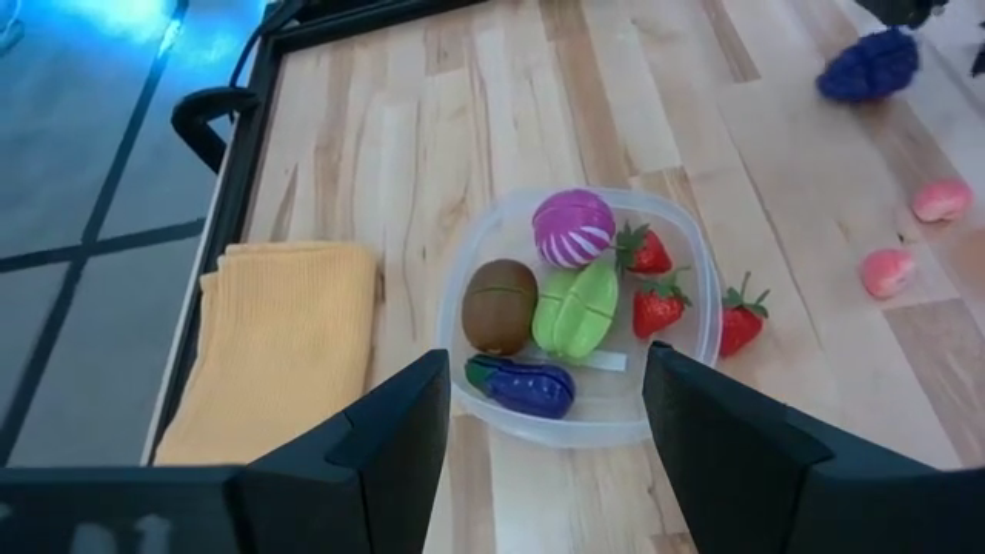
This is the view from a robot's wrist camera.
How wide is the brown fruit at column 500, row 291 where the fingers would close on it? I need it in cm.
4.5cm

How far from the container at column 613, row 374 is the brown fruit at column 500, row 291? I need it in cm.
9.3cm

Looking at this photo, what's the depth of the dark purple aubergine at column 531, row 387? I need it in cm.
30.2cm

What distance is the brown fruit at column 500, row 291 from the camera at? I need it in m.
0.320m

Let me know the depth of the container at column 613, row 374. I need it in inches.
13.0in

